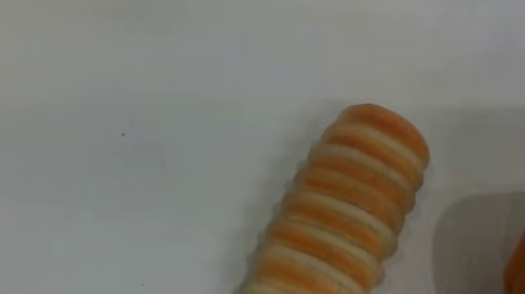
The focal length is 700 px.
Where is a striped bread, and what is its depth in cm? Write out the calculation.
Location: (334, 230)
Edges: (282, 204), (388, 255)
Span in pixels = √((388 - 282)² + (255 - 204)²) = 118 px
Physical span ≈ 5.4 cm
Depth = focal length · physical span / span in pixels = 700 · 5.4 / 118 = 32.0 cm
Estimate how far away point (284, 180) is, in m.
0.371
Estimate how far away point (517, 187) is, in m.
0.370
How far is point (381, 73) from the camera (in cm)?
39.0
